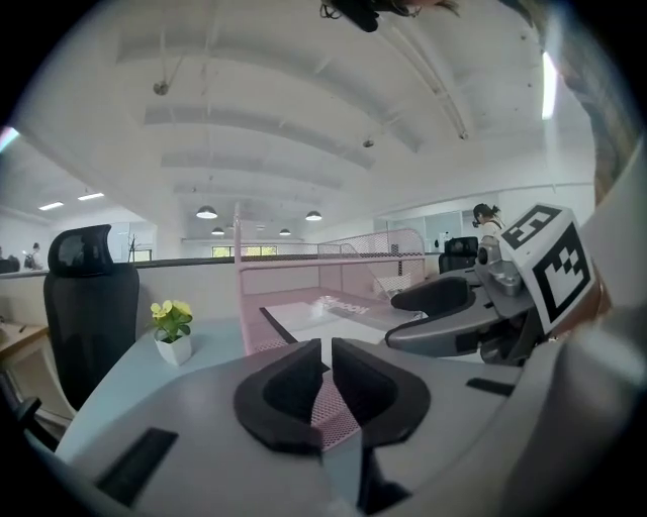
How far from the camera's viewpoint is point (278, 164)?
3.40 metres

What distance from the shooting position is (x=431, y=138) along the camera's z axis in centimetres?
232.9

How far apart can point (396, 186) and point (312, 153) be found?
85.28 inches

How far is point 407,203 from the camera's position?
3182 mm

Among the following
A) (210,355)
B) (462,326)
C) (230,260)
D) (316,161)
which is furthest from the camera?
(316,161)

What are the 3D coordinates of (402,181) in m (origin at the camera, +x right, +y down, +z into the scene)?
(1.830, -1.876, 3.178)

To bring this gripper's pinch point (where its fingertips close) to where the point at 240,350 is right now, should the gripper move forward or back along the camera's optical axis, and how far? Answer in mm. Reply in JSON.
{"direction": "forward", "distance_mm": 229}

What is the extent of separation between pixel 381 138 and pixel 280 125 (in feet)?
6.79

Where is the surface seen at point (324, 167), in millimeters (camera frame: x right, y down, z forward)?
(-49, -2461, 3679)

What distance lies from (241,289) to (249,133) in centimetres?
373.0

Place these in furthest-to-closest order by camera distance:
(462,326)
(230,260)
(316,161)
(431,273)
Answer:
1. (316,161)
2. (431,273)
3. (230,260)
4. (462,326)

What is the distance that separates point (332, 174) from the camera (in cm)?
398.6

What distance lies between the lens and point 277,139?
2.67 metres

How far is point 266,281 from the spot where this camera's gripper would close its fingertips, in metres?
0.32

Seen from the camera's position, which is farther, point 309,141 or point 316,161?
point 316,161

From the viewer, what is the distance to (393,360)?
2.54 inches

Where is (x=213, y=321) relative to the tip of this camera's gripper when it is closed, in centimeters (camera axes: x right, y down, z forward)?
(-45.5, 19.4, 39.6)

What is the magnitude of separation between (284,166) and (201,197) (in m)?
2.71

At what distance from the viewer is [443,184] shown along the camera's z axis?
2.52 metres

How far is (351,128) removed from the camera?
2.46 meters

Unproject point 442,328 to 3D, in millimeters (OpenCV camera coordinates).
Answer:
(88, 53, 94)

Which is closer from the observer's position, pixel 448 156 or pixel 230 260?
pixel 230 260

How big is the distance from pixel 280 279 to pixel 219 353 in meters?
0.26

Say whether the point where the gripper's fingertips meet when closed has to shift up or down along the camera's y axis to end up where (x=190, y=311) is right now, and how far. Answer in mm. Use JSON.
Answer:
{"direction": "down", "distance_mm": 74}

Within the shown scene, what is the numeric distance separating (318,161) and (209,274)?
3908mm

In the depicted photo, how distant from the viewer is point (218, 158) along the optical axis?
2734 millimetres
